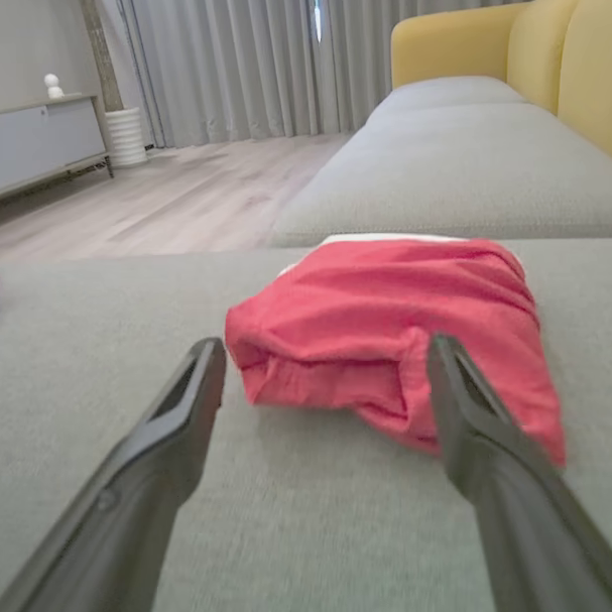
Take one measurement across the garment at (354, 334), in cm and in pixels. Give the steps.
Physical size ~ 16.0 cm
Opposite edges: (226, 321), (542, 354)
Size in pixels = sqrt((542 - 226)**2 + (354 - 321)**2) = 318 px
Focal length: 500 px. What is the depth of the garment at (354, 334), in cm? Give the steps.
Depth = focal length * physical size / size in pixels = 500 * 16.0 / 318 = 25.2 cm
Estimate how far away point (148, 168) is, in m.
3.247
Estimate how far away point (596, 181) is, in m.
0.685
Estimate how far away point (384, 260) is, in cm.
30.4
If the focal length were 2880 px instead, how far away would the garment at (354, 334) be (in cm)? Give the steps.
Depth = focal length * physical size / size in pixels = 2880 * 16.0 / 318 = 144.9 cm
